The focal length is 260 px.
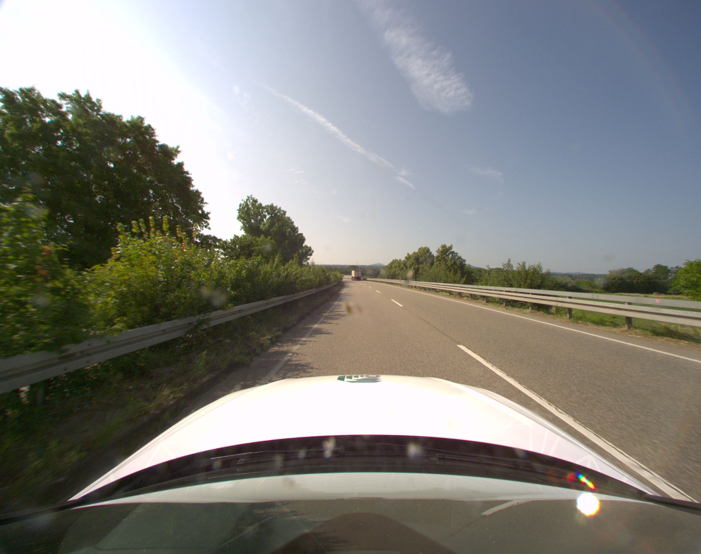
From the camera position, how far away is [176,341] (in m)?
4.70

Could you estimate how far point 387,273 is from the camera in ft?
218

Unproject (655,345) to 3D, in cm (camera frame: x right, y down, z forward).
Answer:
(625, 144, 547)

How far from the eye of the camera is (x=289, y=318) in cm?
883

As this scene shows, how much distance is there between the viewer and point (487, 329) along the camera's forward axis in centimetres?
727

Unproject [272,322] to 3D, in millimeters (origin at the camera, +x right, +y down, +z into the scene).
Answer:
(-2458, 1374, 7756)

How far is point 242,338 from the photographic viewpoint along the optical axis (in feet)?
19.5

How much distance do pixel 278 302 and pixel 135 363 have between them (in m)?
6.14

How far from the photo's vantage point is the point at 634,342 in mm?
5690

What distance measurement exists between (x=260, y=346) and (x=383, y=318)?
4960 mm

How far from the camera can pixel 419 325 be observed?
8.02 m

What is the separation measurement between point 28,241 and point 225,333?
3830 millimetres

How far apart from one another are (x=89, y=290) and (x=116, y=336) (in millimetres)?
669

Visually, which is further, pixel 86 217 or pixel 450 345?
pixel 86 217

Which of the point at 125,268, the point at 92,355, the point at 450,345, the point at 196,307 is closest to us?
the point at 92,355

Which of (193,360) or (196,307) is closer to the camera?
(193,360)

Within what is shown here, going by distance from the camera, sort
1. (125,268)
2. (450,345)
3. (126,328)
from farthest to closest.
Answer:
1. (450,345)
2. (125,268)
3. (126,328)

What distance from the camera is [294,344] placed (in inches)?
240

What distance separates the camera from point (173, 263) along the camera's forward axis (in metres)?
4.53

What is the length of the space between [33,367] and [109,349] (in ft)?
2.39

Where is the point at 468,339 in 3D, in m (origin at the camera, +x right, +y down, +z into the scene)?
(2.68, 1.48, 6.20)

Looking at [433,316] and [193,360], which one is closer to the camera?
[193,360]

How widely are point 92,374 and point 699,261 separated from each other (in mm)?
19706
